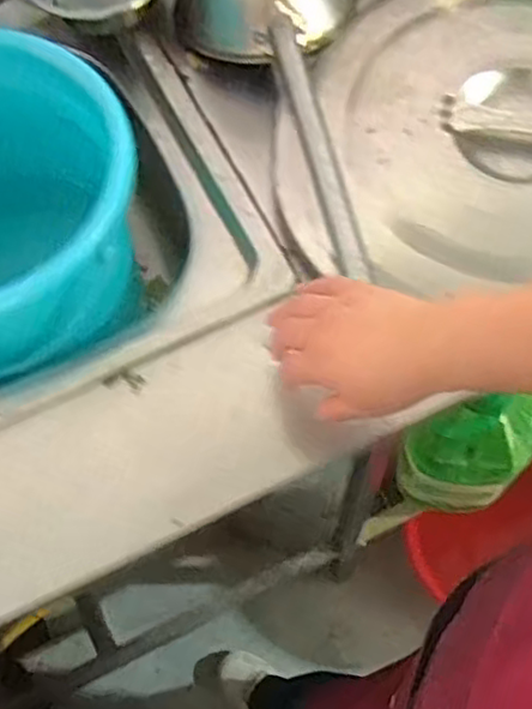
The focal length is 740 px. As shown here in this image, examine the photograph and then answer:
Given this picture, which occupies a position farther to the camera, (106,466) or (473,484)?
(473,484)

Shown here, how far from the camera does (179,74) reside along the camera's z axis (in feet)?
2.543

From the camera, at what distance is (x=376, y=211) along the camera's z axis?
0.637 m

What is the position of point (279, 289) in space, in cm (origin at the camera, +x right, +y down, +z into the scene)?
(1.3, -5.2, 66.0)

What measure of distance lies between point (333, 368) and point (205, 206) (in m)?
0.257

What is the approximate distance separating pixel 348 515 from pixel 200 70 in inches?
23.23

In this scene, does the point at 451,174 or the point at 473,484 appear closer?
the point at 451,174

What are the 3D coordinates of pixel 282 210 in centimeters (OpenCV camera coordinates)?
(1.6, -12.3, 69.5)

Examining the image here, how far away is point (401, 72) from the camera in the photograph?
69.9 centimetres

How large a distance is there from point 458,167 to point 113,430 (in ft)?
1.195

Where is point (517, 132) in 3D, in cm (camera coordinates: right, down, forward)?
(21.7, -18.5, 66.9)

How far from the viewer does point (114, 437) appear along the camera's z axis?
2.007 feet

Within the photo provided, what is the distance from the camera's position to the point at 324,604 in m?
1.374

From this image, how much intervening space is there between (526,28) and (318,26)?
0.622ft

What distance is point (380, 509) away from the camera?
1033 millimetres

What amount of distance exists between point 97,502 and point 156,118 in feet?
1.252

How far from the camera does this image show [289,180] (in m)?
0.687

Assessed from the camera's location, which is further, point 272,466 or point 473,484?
point 473,484

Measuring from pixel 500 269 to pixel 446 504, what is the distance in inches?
18.00

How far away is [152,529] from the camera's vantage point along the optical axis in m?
0.574

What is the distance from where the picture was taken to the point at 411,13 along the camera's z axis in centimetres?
74.8
